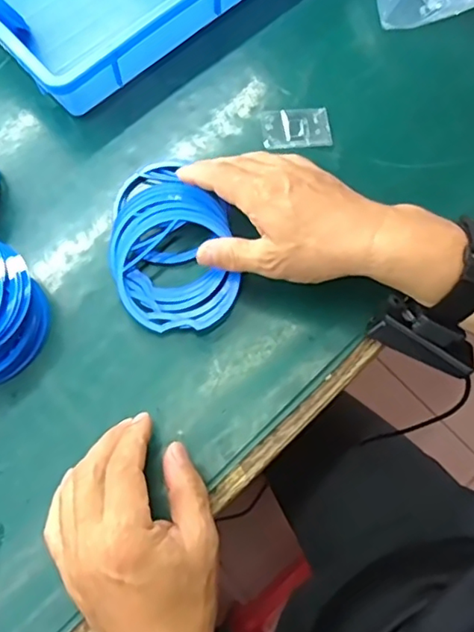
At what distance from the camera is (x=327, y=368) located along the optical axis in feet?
1.39

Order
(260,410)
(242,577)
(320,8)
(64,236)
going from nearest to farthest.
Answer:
(260,410)
(64,236)
(320,8)
(242,577)

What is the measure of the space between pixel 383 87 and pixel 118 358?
32.8 centimetres

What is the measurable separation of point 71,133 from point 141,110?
6.8cm

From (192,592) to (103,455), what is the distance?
9.1cm

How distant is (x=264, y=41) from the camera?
514 mm

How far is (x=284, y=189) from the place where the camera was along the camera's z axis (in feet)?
1.25

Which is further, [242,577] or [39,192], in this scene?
[242,577]

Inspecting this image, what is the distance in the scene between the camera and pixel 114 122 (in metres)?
0.49

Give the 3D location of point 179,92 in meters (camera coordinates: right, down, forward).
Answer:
(-0.053, -0.208, 0.502)

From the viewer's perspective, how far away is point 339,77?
49.6 cm

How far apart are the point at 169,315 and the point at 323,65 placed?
27.4 cm

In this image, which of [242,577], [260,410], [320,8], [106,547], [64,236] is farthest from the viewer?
[242,577]

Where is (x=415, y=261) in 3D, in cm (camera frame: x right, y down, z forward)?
(11.1, -3.5, 36.1)

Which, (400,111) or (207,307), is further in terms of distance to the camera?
(400,111)

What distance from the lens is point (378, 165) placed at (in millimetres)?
469

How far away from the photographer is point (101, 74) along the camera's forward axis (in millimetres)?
471

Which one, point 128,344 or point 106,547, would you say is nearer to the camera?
point 106,547

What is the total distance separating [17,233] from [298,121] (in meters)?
0.26

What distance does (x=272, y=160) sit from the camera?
420mm

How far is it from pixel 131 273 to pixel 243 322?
9.6cm

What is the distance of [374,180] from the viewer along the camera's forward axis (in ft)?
1.53

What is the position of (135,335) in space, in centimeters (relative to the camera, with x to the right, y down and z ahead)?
(-7.8, 1.4, 43.0)
